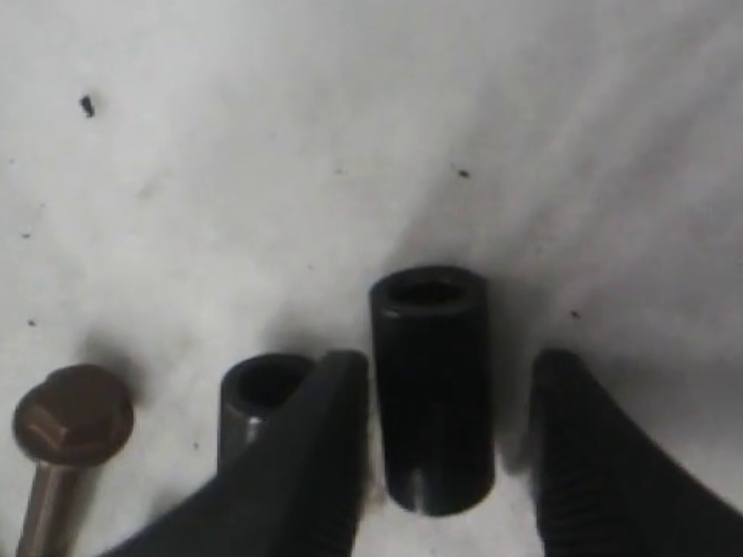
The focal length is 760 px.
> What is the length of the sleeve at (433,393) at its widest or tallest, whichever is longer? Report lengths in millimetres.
38 mm
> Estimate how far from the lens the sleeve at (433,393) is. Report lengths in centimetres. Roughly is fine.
11 cm
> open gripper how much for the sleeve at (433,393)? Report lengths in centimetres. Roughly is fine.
2 cm
